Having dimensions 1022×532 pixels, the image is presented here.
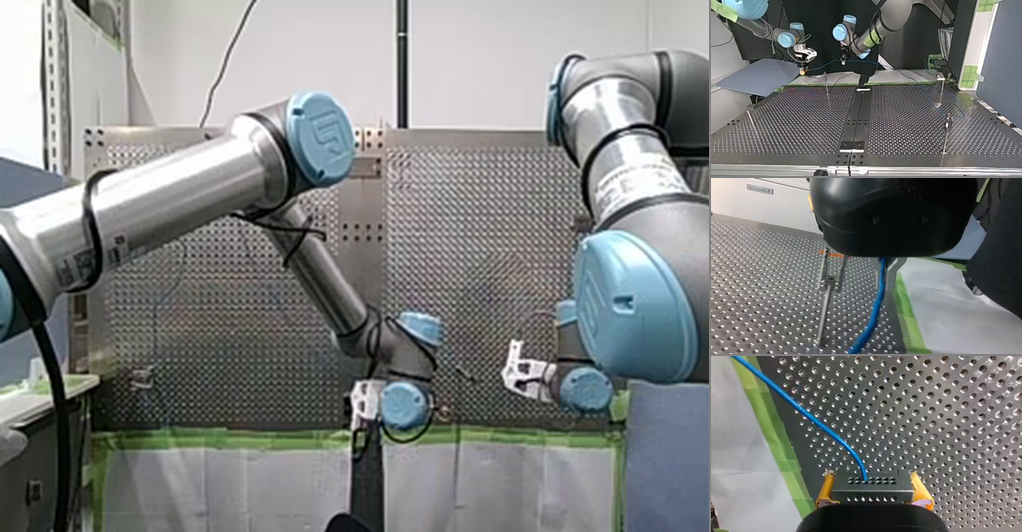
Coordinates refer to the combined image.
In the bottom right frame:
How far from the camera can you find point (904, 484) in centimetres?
11.5

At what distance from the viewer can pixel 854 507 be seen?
84mm

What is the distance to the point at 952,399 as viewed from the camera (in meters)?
0.279

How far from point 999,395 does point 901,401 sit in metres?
0.118

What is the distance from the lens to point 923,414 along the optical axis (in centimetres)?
29.7

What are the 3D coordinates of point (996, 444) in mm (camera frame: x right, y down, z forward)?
(176, -7, 302)

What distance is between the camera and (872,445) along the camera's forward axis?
0.338 metres

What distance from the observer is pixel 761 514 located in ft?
1.629

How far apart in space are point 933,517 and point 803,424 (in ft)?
0.977

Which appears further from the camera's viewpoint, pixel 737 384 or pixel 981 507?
pixel 981 507

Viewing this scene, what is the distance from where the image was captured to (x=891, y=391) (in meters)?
0.288

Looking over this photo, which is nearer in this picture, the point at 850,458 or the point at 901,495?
the point at 901,495

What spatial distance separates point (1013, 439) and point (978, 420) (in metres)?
0.056

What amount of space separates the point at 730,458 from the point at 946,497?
0.403 m

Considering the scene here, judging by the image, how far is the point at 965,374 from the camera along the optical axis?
26.3cm

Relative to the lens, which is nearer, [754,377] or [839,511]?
[839,511]

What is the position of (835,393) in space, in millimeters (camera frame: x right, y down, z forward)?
(-43, -78, 303)
